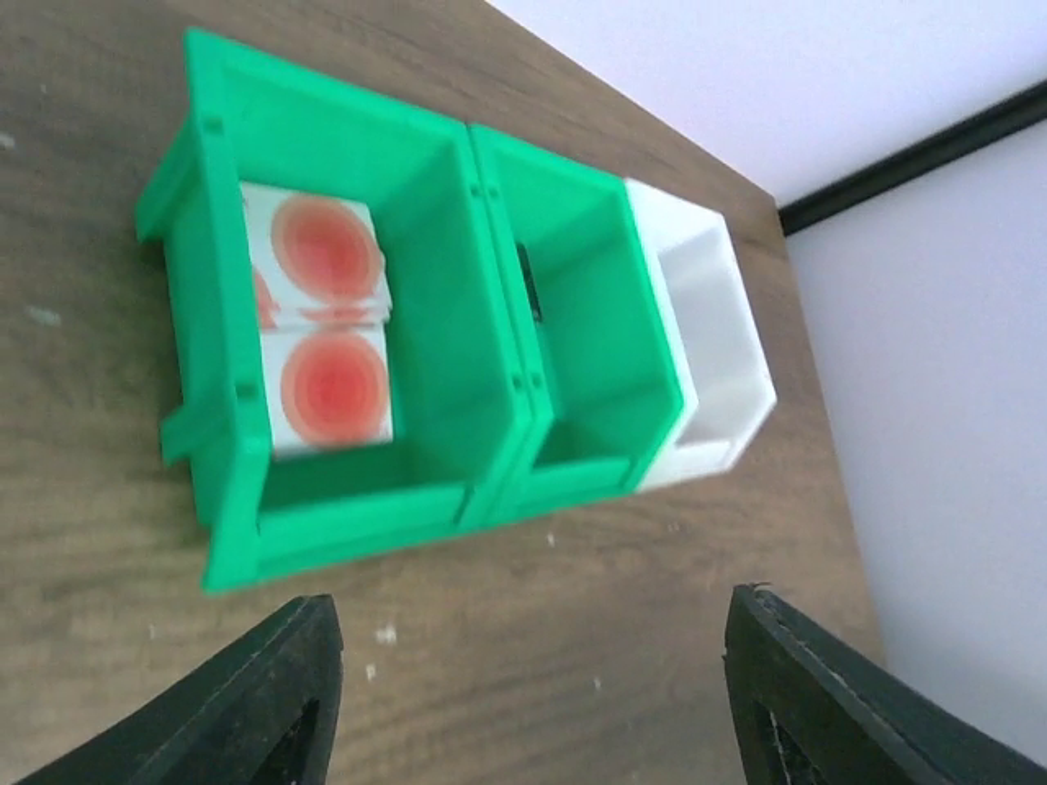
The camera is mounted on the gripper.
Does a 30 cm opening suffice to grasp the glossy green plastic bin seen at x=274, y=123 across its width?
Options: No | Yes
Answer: Yes
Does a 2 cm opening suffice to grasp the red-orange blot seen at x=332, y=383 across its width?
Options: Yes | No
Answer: No
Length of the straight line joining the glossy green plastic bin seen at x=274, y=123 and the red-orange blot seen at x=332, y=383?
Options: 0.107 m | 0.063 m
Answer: 0.107 m
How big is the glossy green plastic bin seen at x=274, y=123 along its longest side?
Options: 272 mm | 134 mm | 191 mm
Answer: 191 mm
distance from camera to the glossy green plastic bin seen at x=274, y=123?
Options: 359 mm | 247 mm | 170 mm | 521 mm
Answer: 247 mm
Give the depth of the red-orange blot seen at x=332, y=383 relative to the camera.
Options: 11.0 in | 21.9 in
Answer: 11.0 in
